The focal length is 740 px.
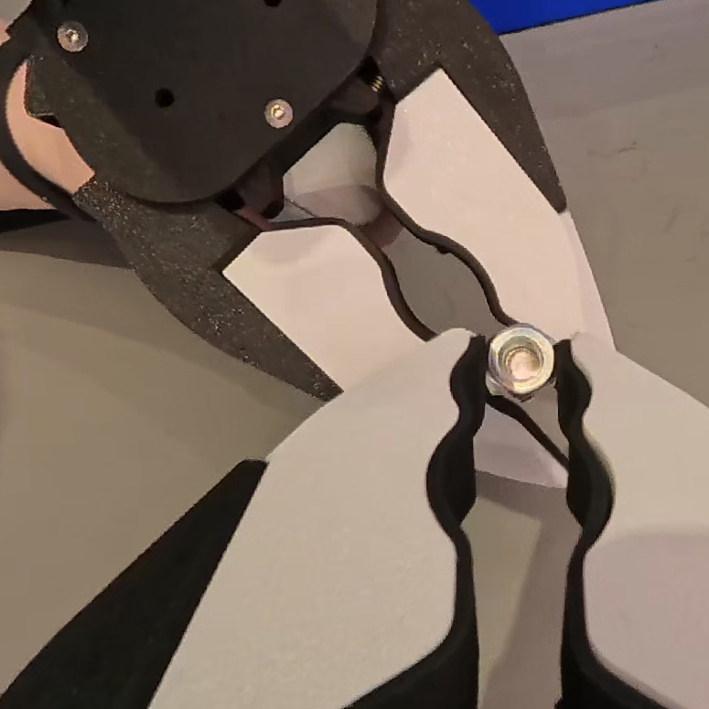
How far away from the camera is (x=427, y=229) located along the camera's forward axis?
6.46 inches

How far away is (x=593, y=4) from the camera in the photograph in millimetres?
378

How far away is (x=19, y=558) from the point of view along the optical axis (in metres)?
0.298

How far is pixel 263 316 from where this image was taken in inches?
6.72

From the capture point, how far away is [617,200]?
30.8 centimetres

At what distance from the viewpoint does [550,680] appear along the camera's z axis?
211 millimetres

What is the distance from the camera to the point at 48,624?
279 millimetres

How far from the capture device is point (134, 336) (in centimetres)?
34.5
